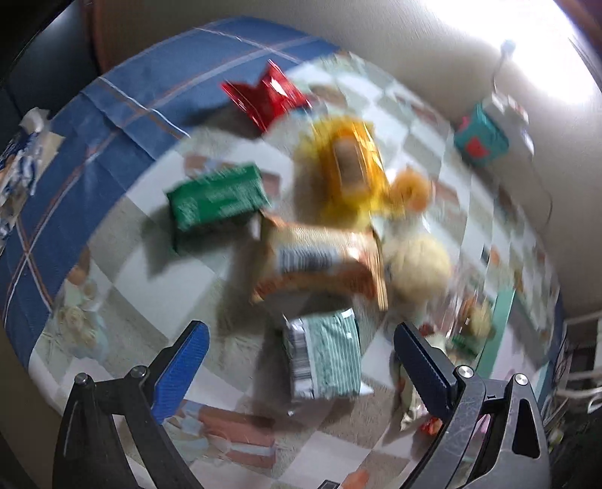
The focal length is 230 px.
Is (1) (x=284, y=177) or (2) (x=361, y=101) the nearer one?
(1) (x=284, y=177)

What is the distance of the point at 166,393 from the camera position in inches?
2.43

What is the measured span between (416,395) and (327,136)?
0.241m

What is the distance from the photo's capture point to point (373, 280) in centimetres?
14.9

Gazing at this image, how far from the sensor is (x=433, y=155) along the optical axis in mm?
265

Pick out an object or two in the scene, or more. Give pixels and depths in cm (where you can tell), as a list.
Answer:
- green-striped packet (326, 356): 13.9 cm
- blue cloth (113, 124)
- green box (216, 196): 14.9 cm
- yellow bag (348, 169): 16.8 cm
- red packet (269, 96): 17.5 cm
- orange packet (320, 263): 14.0 cm

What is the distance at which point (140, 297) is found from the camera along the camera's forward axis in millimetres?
140

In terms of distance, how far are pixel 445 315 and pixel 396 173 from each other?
164 millimetres

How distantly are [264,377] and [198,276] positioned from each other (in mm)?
87

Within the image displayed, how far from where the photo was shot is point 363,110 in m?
0.251

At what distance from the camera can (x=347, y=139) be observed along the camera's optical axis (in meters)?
0.172

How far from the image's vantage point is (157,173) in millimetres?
165

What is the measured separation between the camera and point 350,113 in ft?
0.791

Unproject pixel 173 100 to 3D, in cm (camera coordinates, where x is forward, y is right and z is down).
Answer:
(18.8, -14.4, -18.0)

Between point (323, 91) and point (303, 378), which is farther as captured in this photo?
point (323, 91)

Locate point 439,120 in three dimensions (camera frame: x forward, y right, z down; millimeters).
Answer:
(308, 255, -252)

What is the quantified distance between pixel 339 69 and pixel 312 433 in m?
0.457
